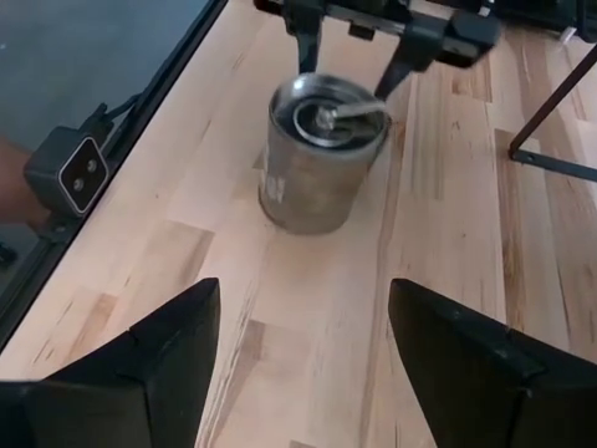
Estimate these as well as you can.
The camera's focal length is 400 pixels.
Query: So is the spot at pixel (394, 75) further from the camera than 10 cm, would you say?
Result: Yes.
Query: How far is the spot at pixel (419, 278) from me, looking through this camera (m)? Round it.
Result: 0.31 m.
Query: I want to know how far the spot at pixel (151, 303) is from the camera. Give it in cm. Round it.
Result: 27 cm.
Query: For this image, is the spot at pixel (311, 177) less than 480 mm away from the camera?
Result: Yes.
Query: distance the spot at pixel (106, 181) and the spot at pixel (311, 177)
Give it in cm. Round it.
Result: 17 cm.
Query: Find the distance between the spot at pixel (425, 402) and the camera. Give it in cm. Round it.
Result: 9 cm.
